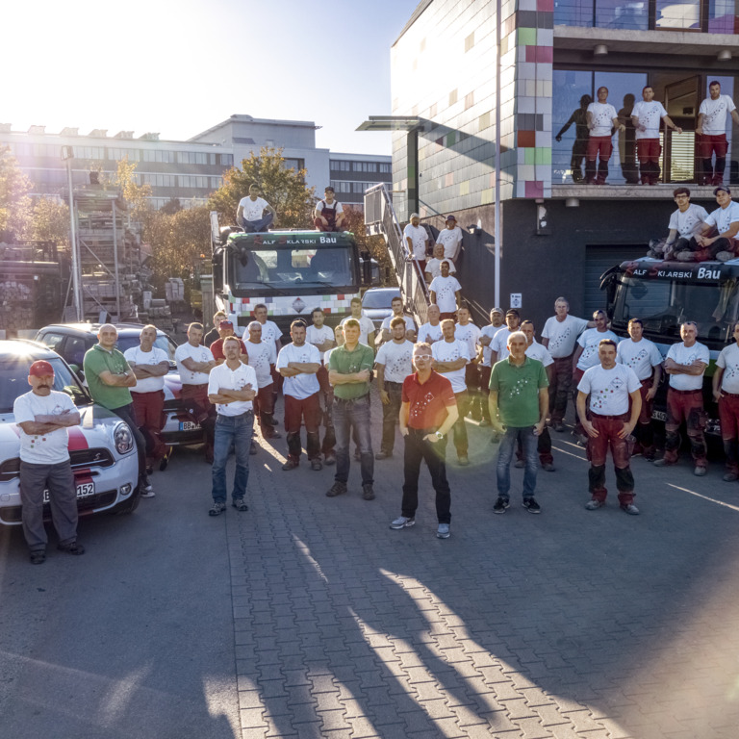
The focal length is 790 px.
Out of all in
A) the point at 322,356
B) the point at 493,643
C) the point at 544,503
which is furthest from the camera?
the point at 322,356

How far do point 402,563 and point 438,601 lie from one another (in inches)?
34.3

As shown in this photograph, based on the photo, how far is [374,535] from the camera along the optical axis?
7598 mm

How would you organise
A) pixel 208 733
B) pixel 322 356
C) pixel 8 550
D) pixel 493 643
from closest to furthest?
pixel 208 733
pixel 493 643
pixel 8 550
pixel 322 356

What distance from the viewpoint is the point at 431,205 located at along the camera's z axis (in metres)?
22.0

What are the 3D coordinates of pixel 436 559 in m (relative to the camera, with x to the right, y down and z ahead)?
(0.59, 1.68, 6.96)

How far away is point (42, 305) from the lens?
25.6 meters

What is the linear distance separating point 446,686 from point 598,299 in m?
14.1

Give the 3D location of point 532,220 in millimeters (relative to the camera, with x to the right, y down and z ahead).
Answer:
(3442, -3138, 16625)

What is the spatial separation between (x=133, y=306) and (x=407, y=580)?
23165 millimetres

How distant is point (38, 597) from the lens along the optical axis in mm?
6223

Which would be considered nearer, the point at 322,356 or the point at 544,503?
the point at 544,503

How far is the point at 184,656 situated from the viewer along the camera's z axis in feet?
17.0

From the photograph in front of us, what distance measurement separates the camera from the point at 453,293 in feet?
49.3

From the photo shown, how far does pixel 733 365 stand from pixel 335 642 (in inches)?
242

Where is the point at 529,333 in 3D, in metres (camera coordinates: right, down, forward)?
(2.12, -0.48, 10.44)

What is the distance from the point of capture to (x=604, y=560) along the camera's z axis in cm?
688

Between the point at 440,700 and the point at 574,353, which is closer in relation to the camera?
the point at 440,700

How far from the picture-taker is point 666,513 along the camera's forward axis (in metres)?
8.13

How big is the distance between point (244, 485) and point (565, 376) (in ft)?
17.9

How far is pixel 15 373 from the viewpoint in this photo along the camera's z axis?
829 cm

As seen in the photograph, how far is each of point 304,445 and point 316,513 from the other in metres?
3.22

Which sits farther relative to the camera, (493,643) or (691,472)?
(691,472)
